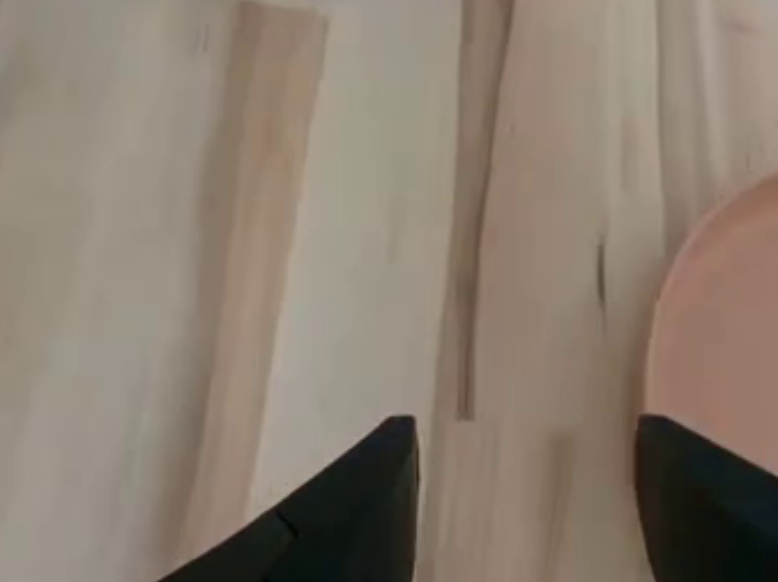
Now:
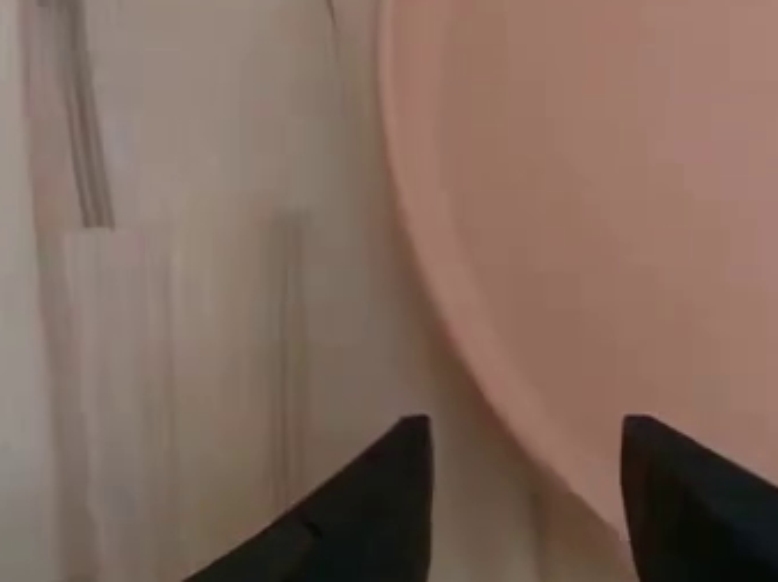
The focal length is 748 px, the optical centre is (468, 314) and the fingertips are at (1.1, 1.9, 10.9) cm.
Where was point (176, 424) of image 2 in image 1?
[488, 544]
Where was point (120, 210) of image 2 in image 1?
[478, 412]
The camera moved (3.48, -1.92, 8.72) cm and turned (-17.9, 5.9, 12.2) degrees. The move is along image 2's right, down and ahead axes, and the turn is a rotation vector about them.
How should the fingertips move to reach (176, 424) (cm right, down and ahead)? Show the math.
Match in image 1: (488, 544)
Lens distortion: small
With the camera's turn undone = (488, 544) rotated by (17.9, -5.9, -12.2) degrees = (433, 304)
Disparity in x = 433 - 176 = 257 px
Pixels from centre = 433 - 468 = -35 px
Depth = (focal length * move right - pixels from centre * move ahead) / disparity = (748 * 3.48 - (-35) * 8.72) / 257 = (2603.04 - (-305.2)) / 257 = 2908.24 / 257 = 11.3 cm
Right of the camera = (x - centre x) * depth / focal length = (176 - 468) * 11.3 / 748 = -4.4 cm
Down from the camera = (y - centre y) * depth / focal length = (424 - 314) * 11.3 / 748 = 1.7 cm
From the fingertips = (right, down, depth) - fingertips = (-4.4, 1.7, 11.3) - (1.1, 1.9, 10.9) = (-5.5, -0.2, 0.4) cm
Is that point where the fingertips would close? no
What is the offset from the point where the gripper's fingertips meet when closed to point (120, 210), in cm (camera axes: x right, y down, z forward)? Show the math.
Match in image 1: (478, 412)
Lens distortion: small
With the camera's turn undone = (478, 412) rotated by (17.9, -5.9, -12.2) degrees = (396, 182)
Disparity in x = 396 - 120 = 276 px
Pixels from centre = 396 - 468 = -72 px
Depth = (focal length * move right - pixels from centre * move ahead) / disparity = (748 * 3.48 - (-72) * 8.72) / 276 = (2603.04 - (-627.84)) / 276 = 3230.88 / 276 = 11.7 cm
Right of the camera = (x - centre x) * depth / focal length = (120 - 468) * 11.7 / 748 = -5.4 cm
Down from the camera = (y - centre y) * depth / focal length = (210 - 314) * 11.7 / 748 = -1.6 cm
From the fingertips = (right, down, depth) - fingertips = (-5.4, -1.6, 11.7) - (1.1, 1.9, 10.9) = (-6.5, -3.5, 0.8) cm
Is that point where the fingertips would close? no
